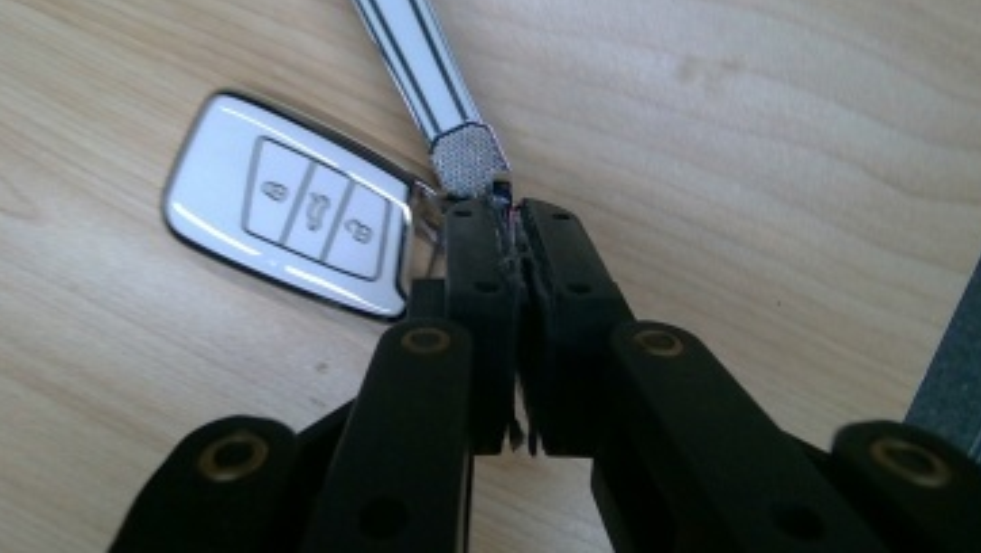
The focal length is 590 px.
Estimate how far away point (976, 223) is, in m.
0.151
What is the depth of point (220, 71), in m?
0.154
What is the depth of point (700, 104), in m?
0.152
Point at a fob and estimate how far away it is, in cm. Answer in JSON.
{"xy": [291, 220], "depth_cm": 14.5}
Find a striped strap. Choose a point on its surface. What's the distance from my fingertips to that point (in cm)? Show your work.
Where the fingertips would meet: at (503, 261), depth ≈ 11.2 cm
Striped strap: at (399, 12), depth ≈ 12.9 cm
Ahead = object depth − fingertip depth = 12.9 − 11.2 = 1.7 cm
Right of the fingertips ≈ -2.1 cm
Down from the fingertips ≈ -5.4 cm
Straight-line distance = √(ahead² + right² + down²) = √(1.7² + (-2.1)² + (-5.4)²) = 6.0 cm
